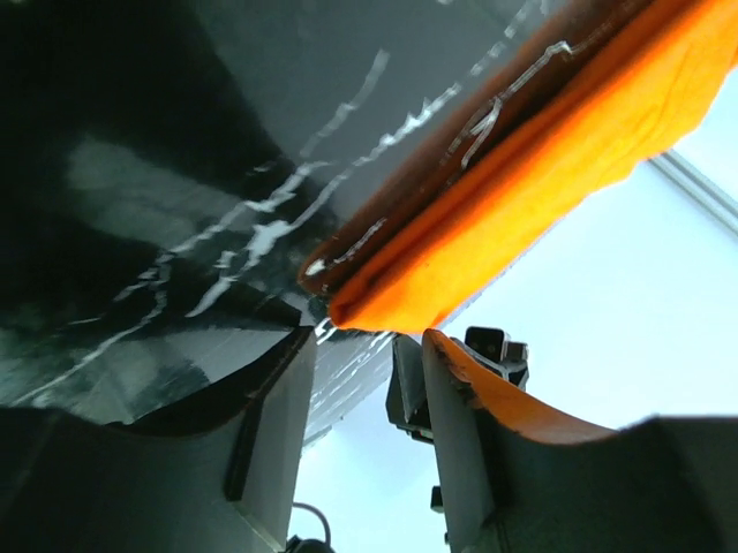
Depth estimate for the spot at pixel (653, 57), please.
5 in
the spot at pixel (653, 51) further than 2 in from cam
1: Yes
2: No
1
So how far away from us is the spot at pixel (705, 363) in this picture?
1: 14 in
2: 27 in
2
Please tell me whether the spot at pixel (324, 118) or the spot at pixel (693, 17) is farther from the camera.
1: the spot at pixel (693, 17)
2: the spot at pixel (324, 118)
1
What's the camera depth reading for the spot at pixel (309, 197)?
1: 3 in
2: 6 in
1
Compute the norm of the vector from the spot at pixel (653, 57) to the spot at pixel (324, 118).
4 in
